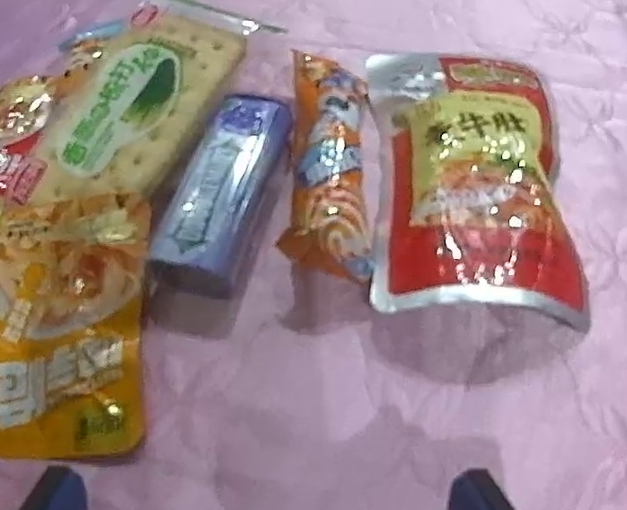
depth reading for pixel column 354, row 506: 5.5 inches
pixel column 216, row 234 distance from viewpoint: 6.6 inches
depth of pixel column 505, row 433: 5.9 inches
